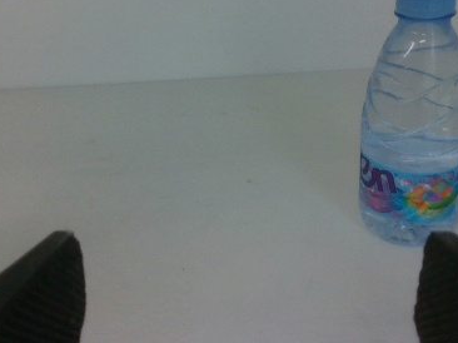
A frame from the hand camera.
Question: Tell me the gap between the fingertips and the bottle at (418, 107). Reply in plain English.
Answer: About 24.3 centimetres straight-line.

